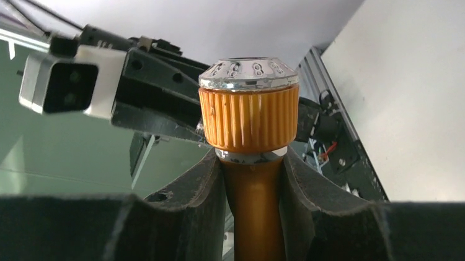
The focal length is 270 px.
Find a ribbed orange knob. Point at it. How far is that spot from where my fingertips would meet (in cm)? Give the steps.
Where the fingertips would meet: pixel (252, 143), depth ≈ 14.9 cm
Ribbed orange knob: pixel (248, 118), depth ≈ 9.2 cm
Ahead = object depth - fingertip depth = 9.2 - 14.9 = -5.7 cm
Right of the fingertips ≈ -0.1 cm
Down from the fingertips ≈ -1.5 cm
Distance = √(ahead² + right² + down²) = √((-5.7)² + (-0.1)² + (-1.5)²) = 5.9 cm
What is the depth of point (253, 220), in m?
0.102
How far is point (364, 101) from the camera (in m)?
0.559
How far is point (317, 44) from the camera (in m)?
0.812
